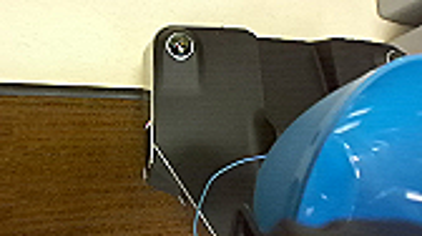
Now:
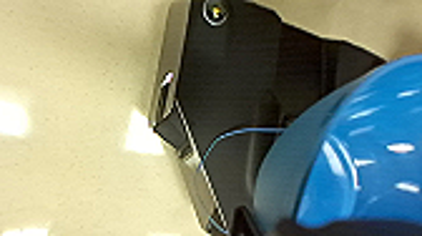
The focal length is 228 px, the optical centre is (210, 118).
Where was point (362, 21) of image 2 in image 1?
[355, 11]
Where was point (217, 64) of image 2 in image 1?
[194, 96]
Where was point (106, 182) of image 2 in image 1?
out of view
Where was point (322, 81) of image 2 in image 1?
[323, 84]
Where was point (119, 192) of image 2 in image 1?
out of view
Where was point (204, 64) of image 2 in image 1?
[180, 100]
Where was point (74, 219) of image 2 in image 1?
out of view
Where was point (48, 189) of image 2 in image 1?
out of view
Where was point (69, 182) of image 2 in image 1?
out of view
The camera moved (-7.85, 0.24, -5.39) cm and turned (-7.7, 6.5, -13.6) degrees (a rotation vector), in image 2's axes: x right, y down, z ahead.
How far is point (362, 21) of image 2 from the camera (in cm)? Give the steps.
In image 1: (355, 11)
Lens distortion: small
Without the rotation = (355, 11) rotated by (7.7, -6.5, 13.6) degrees = (353, 16)
Disparity in x = 353 - 362 = -9 px, too small to triangulate
Depth by eye ~ 103.2 cm
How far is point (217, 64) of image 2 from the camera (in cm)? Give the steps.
In image 1: (194, 96)
Lens distortion: small
Without the rotation = (194, 96) rotated by (7.7, -6.5, 13.6) degrees = (177, 58)
Disparity in x = 177 - 217 = -40 px
Pixels from centre = 177 - 210 = -33 px
Depth = (focal length * move right - pixels from centre * move ahead) / disparity = (228 * (-7.85) - (-33) * (-5.39)) / (-40) = (-1789.8 - 177.87) / (-40) = -1967.67 / (-40) = 49.2 cm
